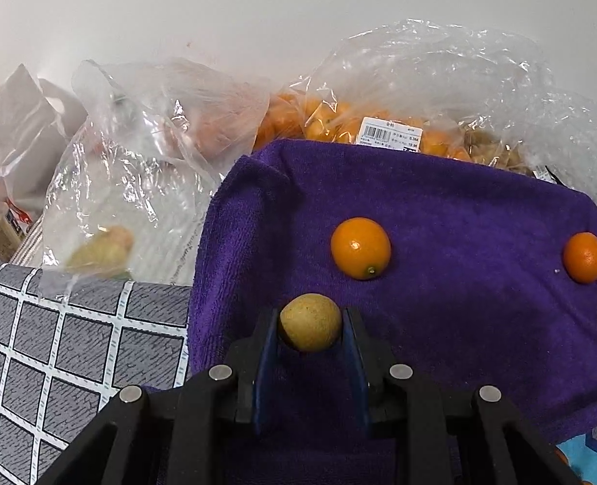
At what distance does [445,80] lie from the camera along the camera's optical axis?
0.846 ft

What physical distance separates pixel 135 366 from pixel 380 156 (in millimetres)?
209

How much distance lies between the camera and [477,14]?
0.224 metres

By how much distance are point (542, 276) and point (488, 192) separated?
3.32 inches

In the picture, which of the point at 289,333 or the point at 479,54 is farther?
the point at 479,54

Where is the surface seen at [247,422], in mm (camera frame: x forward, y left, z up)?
(62, 13, -43)

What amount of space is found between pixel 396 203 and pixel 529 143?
0.615 feet

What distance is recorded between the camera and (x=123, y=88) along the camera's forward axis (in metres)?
0.203

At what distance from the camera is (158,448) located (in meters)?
0.059

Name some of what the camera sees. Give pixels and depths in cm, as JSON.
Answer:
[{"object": "small tan-yellow round fruit", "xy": [311, 322], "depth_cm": 10.8}]

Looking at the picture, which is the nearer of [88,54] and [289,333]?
[289,333]

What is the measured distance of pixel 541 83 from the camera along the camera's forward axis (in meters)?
0.237

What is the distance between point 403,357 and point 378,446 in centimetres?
4.7

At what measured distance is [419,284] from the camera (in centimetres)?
16.2

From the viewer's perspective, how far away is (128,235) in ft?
0.608

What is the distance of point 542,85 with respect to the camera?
0.775 feet

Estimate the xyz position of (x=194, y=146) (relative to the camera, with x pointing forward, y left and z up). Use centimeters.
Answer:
(20.5, 7.7, 7.0)

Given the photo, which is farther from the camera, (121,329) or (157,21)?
(157,21)
